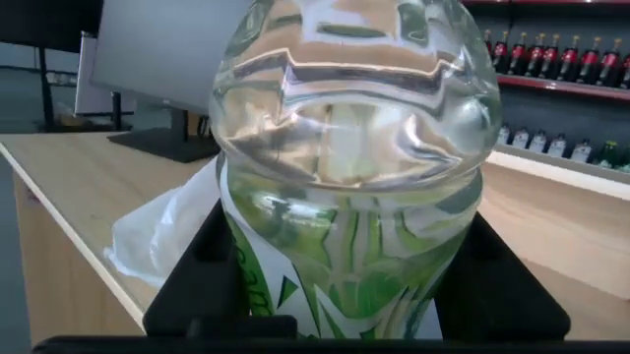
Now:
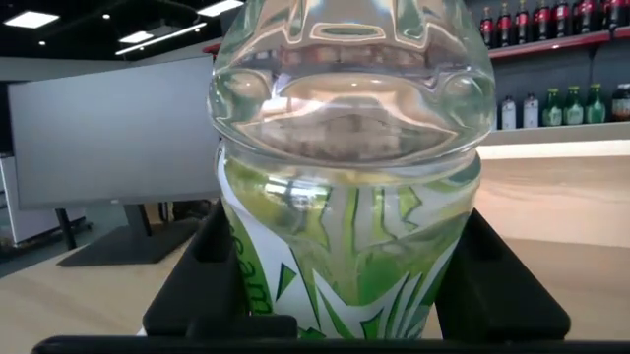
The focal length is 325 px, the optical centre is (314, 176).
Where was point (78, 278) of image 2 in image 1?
[121, 153]
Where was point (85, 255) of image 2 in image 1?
[129, 138]
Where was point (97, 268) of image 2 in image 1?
[138, 152]
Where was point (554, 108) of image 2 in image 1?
[604, 161]
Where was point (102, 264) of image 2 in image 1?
[142, 149]
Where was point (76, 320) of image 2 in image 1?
[114, 180]
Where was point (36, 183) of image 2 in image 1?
[109, 66]
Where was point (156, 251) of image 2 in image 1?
[187, 154]
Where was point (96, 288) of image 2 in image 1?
[134, 165]
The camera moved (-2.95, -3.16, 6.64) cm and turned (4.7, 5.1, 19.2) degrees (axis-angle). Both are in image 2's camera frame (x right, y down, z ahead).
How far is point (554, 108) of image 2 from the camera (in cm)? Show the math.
Same point in image 1: (604, 161)
Lens distortion: small
With the camera's turn undone = (604, 161) rotated by (-4.7, -5.1, -19.2) degrees = (539, 105)
Disparity in x = 539 - 554 = -15 px
Pixels from centre = 539 - 314 = 225 px
Depth = (focal length * move right - pixels from centre * move ahead) / disparity = (325 * (-2.95) - 225 * 6.64) / (-15) = (-958.75 - 1494) / (-15) = -2452.75 / (-15) = 163.5 cm
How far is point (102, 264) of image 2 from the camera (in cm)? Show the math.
Same point in image 1: (142, 149)
Lens distortion: small
With the camera's turn undone = (142, 149) rotated by (-4.7, -5.1, -19.2) degrees = (108, 241)
Disparity in y = 241 - 264 = -23 px
Pixels from centre = 241 - 176 = 65 px
Depth = (focal length * move down - pixels from centre * move ahead) / disparity = (325 * (-3.16) - 65 * 6.64) / (-23) = (-1027 - 431.6) / (-23) = -1458.6 / (-23) = 63.4 cm
